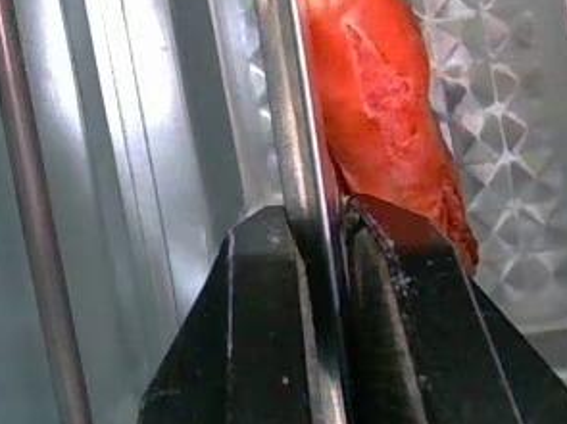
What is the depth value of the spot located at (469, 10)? 24.2 centimetres
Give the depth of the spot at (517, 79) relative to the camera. 24.4 centimetres
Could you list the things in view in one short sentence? I can see black gripper jaws, shiny metal bars, a reddish-orange sausage-like item, and smooth and patterned metal surfaces.
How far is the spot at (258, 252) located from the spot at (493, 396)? 2.7 centimetres
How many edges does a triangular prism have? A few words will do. It has nine edges.
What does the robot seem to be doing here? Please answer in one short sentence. It seems to be gripping a thin metal bar between its jaws.
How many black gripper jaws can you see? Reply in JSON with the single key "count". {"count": 2}
